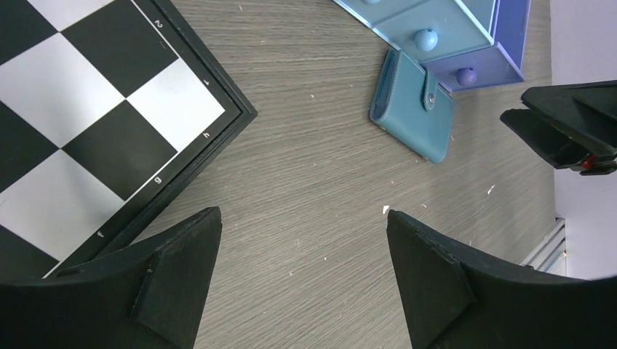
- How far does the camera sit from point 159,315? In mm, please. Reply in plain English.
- The camera is 88 mm from point 159,315.
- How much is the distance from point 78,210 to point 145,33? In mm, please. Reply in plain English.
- Close to 91 mm.
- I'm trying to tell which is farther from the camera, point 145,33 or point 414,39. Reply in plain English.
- Point 414,39 sits farther back.
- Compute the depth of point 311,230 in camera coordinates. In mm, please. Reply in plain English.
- Approximately 249 mm.
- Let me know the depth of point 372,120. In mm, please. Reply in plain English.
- Its depth is about 279 mm.
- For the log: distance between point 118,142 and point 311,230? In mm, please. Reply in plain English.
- The distance is about 149 mm.
